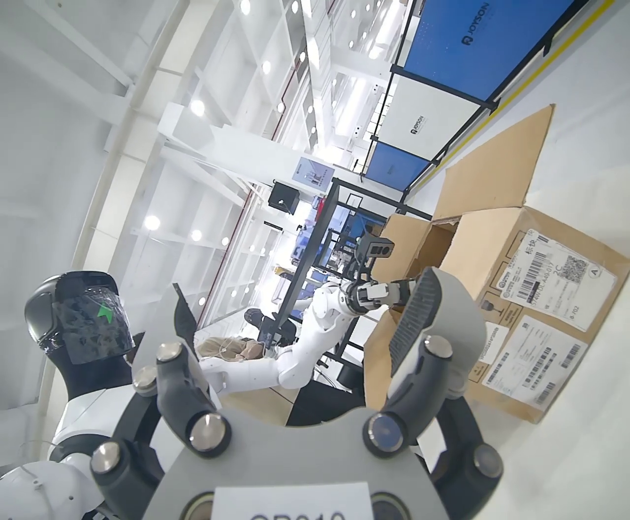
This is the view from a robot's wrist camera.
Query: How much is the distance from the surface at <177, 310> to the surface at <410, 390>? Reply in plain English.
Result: From the surface at <177, 310> to the surface at <410, 390> it is 88mm.
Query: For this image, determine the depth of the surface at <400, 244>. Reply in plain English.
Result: The surface at <400, 244> sits 616mm from the camera.
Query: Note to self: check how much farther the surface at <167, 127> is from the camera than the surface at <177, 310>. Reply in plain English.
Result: The depth offset of the surface at <167, 127> relative to the surface at <177, 310> is 3364mm.
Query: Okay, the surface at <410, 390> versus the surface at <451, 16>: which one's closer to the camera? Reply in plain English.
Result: In the depth comparison of the surface at <410, 390> and the surface at <451, 16>, the closer one is the surface at <410, 390>.
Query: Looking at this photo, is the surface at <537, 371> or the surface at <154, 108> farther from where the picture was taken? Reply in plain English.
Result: From the camera's viewpoint, the farther of the surface at <537, 371> and the surface at <154, 108> is the surface at <154, 108>.
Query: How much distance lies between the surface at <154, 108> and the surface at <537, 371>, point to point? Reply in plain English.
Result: distance from the surface at <154, 108> to the surface at <537, 371> is roughly 4797mm
